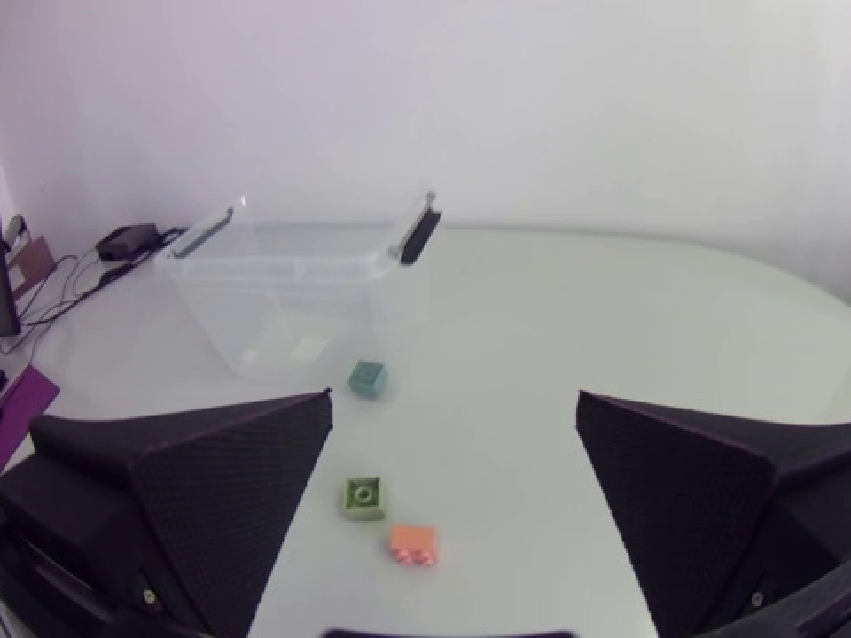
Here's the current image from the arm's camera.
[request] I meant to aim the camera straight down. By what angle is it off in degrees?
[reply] about 53 degrees
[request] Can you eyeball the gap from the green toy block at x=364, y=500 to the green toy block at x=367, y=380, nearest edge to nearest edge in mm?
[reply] about 107 mm
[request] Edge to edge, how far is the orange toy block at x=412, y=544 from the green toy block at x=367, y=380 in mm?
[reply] about 161 mm
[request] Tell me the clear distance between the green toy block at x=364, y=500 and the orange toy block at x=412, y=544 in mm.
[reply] about 25 mm
